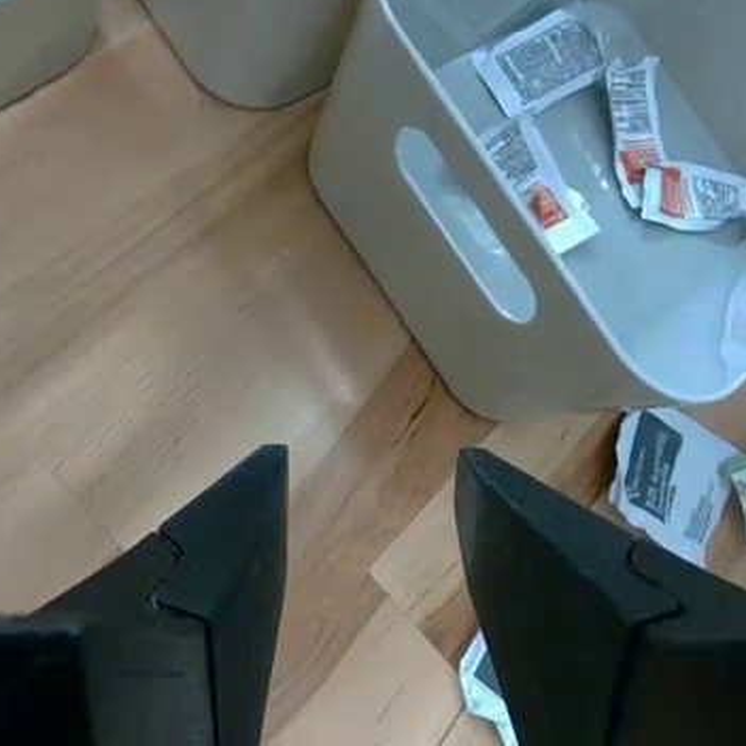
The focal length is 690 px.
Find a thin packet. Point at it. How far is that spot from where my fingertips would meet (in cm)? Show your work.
Where the fingertips would meet: pixel (374, 489), depth ≈ 11.0 cm
Thin packet: pixel (545, 62), depth ≈ 27.3 cm
Ahead = object depth − fingertip depth = 27.3 − 11.0 = 16.3 cm
Right of the fingertips ≈ 8.4 cm
Down from the fingertips ≈ -14.1 cm
Total distance = √(ahead² + right² + down²) = √(16.3² + 8.4² + (-14.1)²) = 23.1 cm
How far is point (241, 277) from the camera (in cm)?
22.0
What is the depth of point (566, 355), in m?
0.18
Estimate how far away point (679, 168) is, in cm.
28.1
